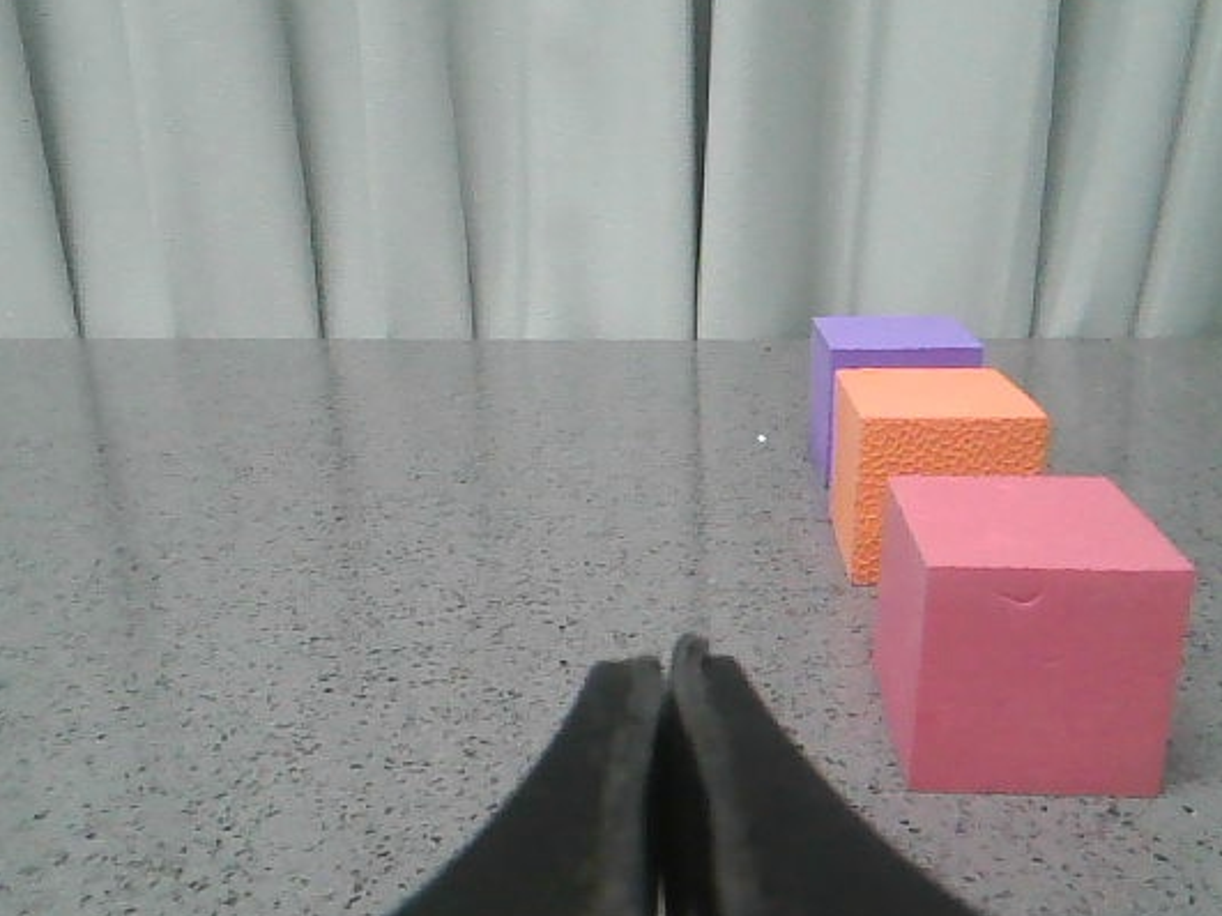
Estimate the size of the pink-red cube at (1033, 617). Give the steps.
Real size ≈ 8.1 cm
Edge pixels: (1030, 793), (1037, 478)
Apparent size = sqrt((1037 - 1030)^2 + (793 - 478)^2) = 315 px
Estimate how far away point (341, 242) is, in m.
0.717
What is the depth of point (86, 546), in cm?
42.0
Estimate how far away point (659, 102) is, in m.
0.678
